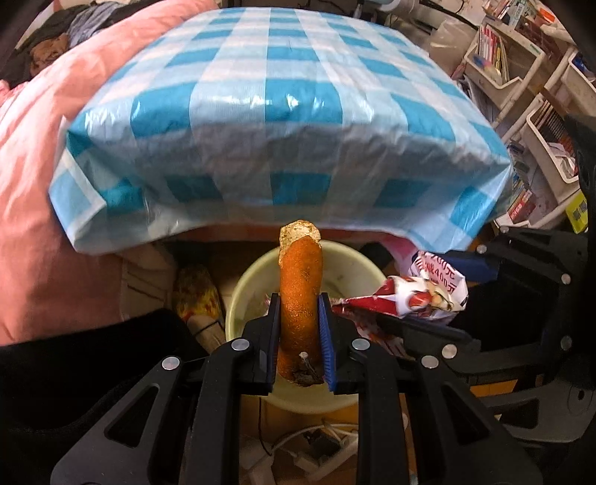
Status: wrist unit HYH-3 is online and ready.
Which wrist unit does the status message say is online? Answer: HYH-3
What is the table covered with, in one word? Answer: Tablecloth
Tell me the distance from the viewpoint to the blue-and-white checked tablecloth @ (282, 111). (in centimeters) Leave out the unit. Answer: 14.2
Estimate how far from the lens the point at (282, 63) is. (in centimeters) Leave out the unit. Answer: 16.9
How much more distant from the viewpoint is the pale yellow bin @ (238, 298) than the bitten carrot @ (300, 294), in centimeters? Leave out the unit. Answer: 14.2
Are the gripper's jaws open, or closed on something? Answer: Closed on something
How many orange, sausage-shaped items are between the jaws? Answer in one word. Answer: One
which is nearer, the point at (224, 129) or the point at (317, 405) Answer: point at (224, 129)
